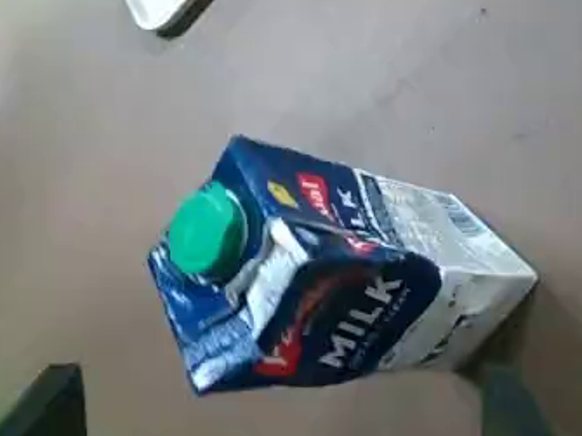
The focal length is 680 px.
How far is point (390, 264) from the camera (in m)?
0.250
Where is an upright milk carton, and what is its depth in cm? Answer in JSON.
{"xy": [330, 282], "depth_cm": 23.0}
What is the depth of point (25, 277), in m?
0.634
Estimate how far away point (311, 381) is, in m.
0.253
